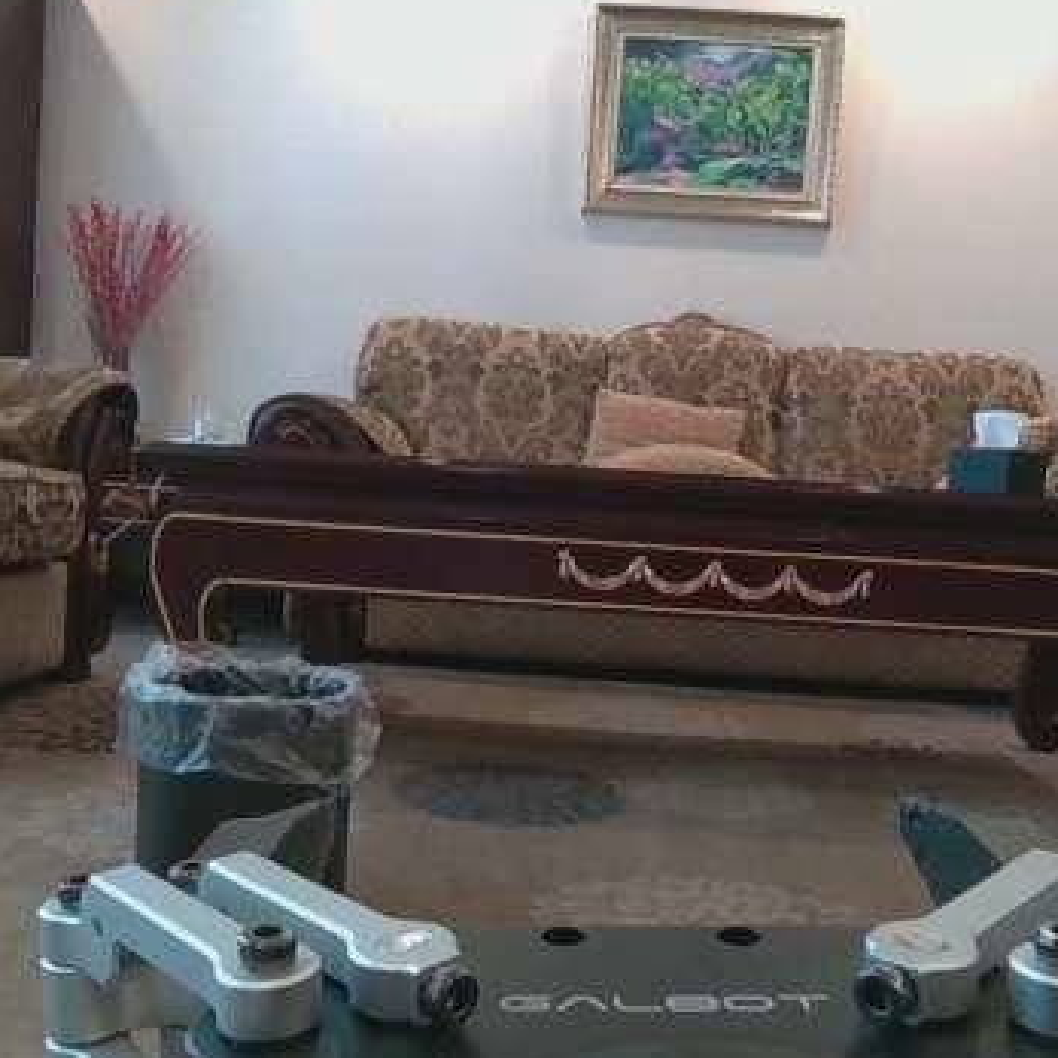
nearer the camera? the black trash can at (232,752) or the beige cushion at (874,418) The black trash can
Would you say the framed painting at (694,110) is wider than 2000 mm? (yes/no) No
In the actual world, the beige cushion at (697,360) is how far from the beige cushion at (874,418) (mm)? 551 mm
